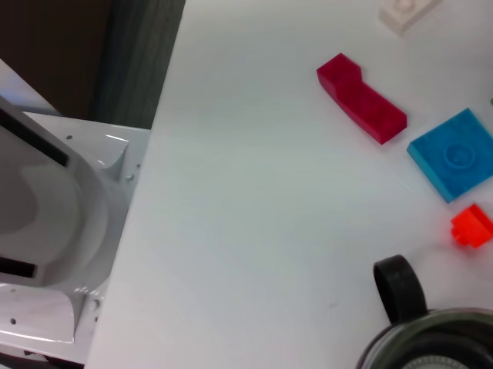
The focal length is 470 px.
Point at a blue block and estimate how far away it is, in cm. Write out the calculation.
Position in the image: (454, 154)
Edges: (438, 126), (475, 185)
Apparent size = sqrt((475 - 438)**2 + (185 - 126)**2) = 70 px
True size ~ 3.0 cm
Depth = focal length * true size / apparent size = 470 * 3.0 / 70 = 20.1 cm
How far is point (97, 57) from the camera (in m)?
1.173
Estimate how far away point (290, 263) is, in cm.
21.4
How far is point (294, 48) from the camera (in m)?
0.246
